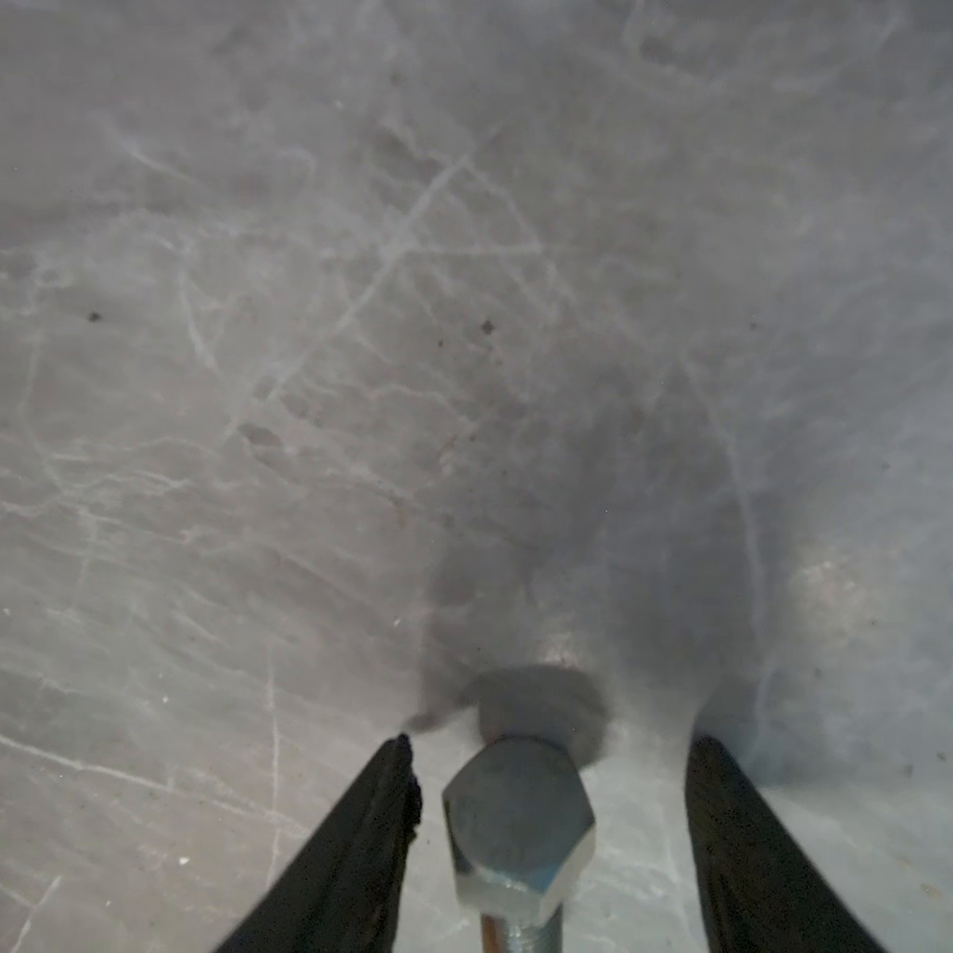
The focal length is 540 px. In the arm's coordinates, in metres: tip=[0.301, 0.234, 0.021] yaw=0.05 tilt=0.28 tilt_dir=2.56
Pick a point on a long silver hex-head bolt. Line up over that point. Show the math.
Long silver hex-head bolt: at (518, 832)
Where the gripper would land: (544, 768)
Gap right in the image: about -0.002 m
Gap up in the image: about -0.002 m
Image right, in the arm's axes = (cos(yaw), sin(yaw)) = (cos(0.05), sin(0.05)) = (0.999, 0.050)
Image up, in the arm's axes = (-sin(yaw), cos(yaw)) = (-0.050, 0.999)
Move = gap right * image right + gap up * image up = -0.002 * (0.999, 0.050) + (-0.002) * (-0.050, 0.999) = (-0.002, -0.002) m
Goal = tip + move = (0.301, 0.234) + (-0.002, -0.002) = (0.299, 0.232) m
Distance to move = sqrt((-0.002)^2 + (-0.002)^2) = 0.003 m
Already lined up (within 0.02 m)? 0.003 < 0.02, so yes
